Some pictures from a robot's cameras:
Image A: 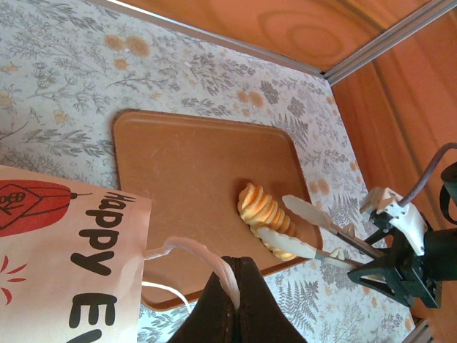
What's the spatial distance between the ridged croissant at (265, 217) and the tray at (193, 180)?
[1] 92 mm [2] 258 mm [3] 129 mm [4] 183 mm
3
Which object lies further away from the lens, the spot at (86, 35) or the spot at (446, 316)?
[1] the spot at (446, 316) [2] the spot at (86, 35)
1
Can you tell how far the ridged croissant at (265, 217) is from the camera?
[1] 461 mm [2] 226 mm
1
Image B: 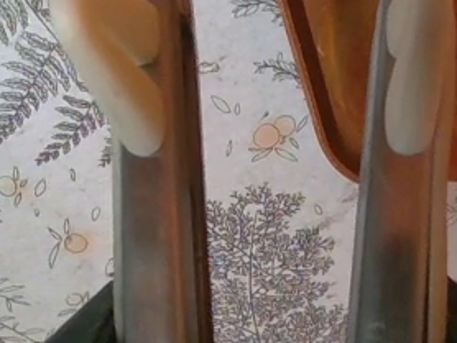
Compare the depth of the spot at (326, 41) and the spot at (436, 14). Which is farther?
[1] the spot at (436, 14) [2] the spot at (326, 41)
2
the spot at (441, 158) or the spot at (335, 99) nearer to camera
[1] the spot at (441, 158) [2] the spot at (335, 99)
1
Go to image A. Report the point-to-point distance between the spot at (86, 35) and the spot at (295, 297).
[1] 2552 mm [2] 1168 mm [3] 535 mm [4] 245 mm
3
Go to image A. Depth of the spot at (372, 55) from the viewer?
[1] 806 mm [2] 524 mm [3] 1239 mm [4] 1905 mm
1
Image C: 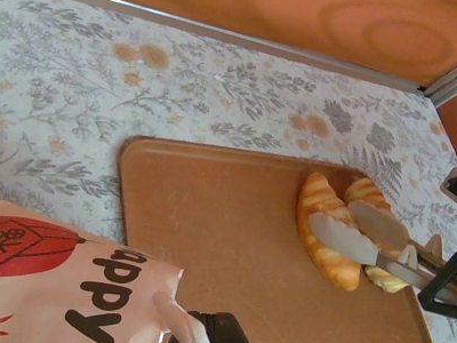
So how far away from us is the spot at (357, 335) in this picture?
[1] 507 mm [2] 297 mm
1
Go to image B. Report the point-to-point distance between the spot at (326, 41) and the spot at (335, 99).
21 mm
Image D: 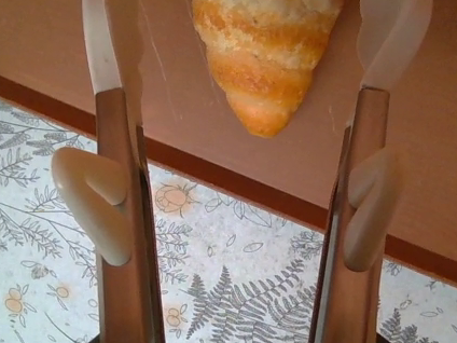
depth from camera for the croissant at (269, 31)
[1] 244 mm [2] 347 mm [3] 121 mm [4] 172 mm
4
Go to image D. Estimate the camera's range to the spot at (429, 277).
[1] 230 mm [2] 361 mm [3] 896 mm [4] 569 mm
1
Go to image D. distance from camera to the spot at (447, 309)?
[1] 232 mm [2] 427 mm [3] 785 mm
1
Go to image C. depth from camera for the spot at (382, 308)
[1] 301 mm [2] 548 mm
2
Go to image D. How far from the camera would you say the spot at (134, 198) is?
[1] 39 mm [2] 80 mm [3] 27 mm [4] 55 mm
2
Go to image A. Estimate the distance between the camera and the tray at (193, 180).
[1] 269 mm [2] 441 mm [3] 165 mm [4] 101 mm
2
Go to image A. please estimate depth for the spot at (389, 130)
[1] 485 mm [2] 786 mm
2
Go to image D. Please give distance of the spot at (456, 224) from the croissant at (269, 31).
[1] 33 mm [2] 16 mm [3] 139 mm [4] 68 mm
3
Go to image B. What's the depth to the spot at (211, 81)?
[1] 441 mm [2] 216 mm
2
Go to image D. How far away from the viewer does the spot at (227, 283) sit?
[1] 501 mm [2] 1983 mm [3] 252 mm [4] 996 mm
3
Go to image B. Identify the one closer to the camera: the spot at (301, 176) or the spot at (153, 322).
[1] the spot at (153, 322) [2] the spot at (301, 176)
1
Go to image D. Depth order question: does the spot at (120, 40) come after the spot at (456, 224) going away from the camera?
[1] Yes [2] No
2
